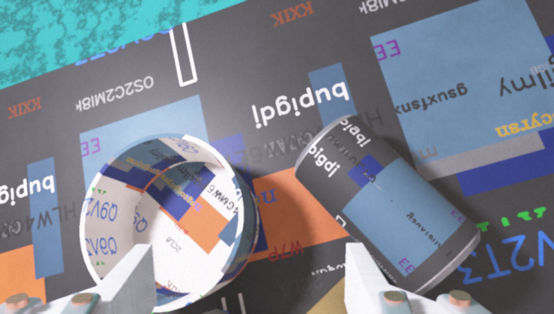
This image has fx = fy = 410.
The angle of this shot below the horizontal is 72°.
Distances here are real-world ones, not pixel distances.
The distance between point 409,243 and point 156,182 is 222 millimetres.
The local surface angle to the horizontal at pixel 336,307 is 0°.
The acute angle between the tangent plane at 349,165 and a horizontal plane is 3°.
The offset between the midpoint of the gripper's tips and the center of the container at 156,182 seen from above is 114 millimetres.
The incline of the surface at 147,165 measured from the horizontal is 84°.
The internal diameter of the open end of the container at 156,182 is 120 millimetres.
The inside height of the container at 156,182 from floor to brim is 58 millimetres.
